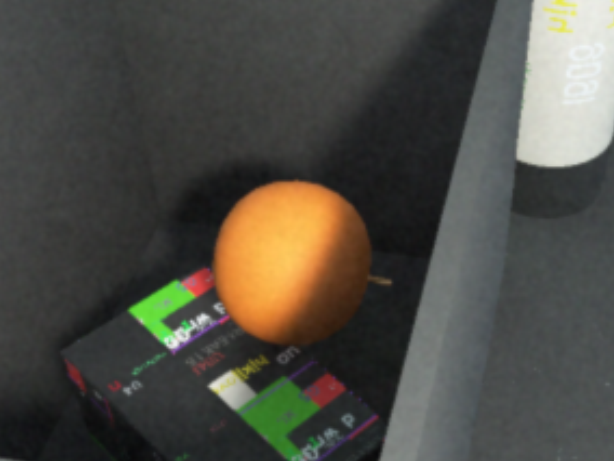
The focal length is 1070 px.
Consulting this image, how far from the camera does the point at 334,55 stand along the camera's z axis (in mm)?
507

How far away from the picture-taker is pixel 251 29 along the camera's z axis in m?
0.510

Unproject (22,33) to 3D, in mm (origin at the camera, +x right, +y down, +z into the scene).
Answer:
(-109, -76, 445)

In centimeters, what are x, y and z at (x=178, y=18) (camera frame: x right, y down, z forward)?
(-5.8, -9.8, 51.7)

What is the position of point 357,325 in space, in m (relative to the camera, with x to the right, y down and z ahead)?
(0.026, 0.049, 0.555)

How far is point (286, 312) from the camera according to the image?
1.409ft

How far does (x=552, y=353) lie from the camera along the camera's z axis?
1.763 ft

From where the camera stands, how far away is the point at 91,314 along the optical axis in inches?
21.48

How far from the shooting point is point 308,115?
0.537m

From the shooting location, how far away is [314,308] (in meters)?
0.430

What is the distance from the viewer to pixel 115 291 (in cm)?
57.0

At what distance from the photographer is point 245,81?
1.747ft

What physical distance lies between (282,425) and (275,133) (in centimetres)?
17.0
